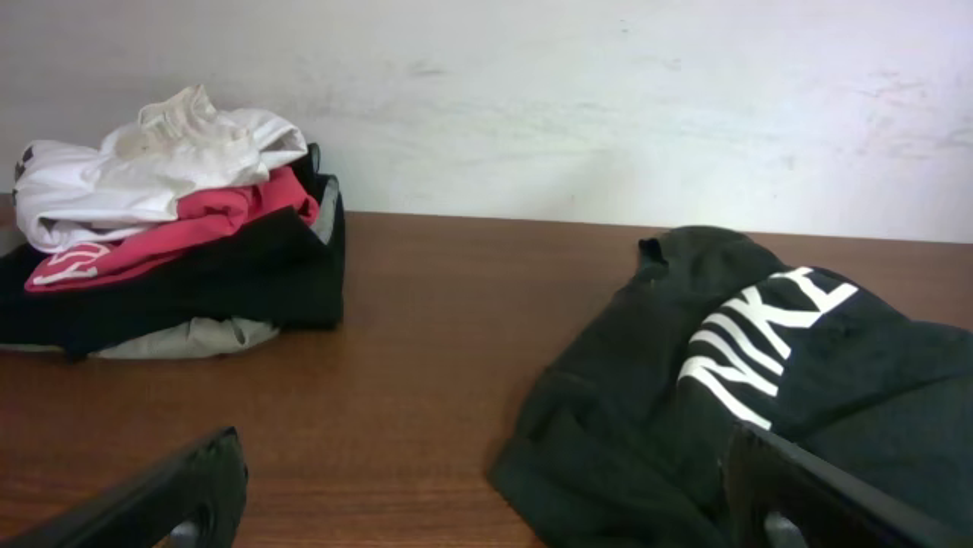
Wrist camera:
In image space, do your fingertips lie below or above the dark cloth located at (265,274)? In the frame, the fingertips are below the dark cloth located at (265,274).
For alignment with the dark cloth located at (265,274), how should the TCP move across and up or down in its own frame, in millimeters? To center the dark cloth located at (265,274) on the tool axis, the gripper moves 178 mm to the left and 101 mm down.
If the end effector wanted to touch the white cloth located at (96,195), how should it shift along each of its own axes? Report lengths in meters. The TCP reaches the white cloth located at (96,195) after a tool-frame translation of 0.311 m to the left, 0.042 m down and 0.305 m forward.
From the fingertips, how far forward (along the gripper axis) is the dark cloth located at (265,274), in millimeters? Approximately 282 mm.
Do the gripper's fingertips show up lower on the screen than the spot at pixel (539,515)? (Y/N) N.
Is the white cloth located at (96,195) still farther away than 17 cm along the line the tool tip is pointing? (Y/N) Y
